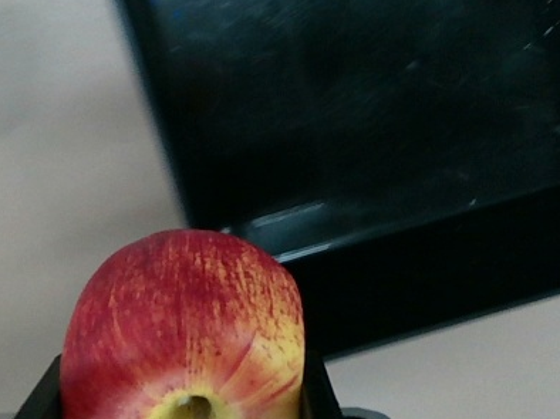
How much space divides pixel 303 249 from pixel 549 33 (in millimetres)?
213

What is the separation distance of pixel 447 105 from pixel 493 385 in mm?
242

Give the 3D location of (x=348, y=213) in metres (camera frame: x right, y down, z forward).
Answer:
(0.046, 0.002, 0.388)

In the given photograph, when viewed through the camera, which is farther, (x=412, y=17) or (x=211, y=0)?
(x=412, y=17)

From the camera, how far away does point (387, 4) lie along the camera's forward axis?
33.8 centimetres

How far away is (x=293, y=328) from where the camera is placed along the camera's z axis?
144mm

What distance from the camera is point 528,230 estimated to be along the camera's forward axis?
14.44 inches

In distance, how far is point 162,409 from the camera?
0.434 ft

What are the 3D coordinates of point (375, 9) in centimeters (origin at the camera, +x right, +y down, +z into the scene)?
(5.9, -12.3, 33.8)

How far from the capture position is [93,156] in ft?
1.12

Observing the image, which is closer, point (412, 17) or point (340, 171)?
point (412, 17)

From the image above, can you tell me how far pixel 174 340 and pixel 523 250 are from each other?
27.9cm

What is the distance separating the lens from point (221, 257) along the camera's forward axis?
0.15 m

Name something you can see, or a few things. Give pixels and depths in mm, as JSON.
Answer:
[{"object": "apple", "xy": [184, 369], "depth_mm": 128}, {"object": "box", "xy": [404, 95], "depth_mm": 363}]

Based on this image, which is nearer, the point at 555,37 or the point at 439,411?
the point at 555,37

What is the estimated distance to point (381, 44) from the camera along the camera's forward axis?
34.7cm

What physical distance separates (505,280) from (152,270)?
0.816 feet

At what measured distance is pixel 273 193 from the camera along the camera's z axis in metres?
0.37
